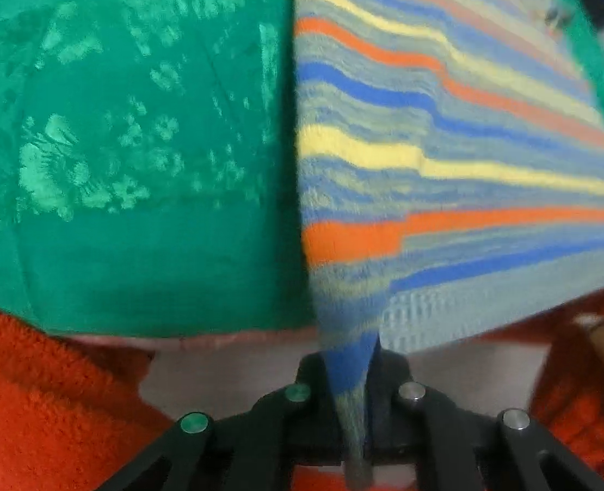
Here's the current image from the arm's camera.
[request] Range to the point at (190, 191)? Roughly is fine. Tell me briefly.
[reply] From the lens, the point at (190, 191) is about 5in away.
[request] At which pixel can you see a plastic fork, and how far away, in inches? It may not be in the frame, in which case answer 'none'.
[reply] none
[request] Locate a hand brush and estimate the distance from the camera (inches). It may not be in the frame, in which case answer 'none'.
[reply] none
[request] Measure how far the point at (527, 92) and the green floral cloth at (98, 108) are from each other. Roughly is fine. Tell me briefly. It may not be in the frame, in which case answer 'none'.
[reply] The point at (527, 92) and the green floral cloth at (98, 108) sit about 11in from each other.
